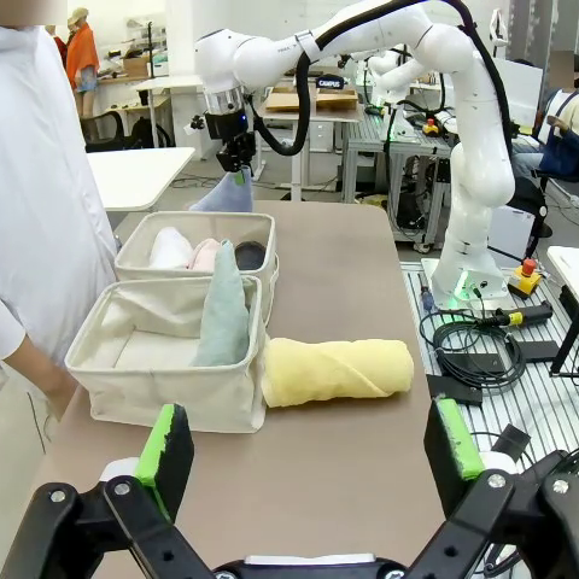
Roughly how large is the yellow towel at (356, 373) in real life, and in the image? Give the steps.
Real span ≈ 22.1 cm
Edges: (267, 373), (413, 373)
Span in the image = 413 - 267 = 146 px
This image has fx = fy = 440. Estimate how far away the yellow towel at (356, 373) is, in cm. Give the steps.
Depth = focal length × real span / span in the image = 440 × 22.1 / 146 = 66.6 cm
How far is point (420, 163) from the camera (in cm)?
275.0
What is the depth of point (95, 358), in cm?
67.8
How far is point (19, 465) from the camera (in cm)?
143.1
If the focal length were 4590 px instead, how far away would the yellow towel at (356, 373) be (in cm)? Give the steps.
Depth = focal length × real span / span in the image = 4590 × 22.1 / 146 = 694.8 cm
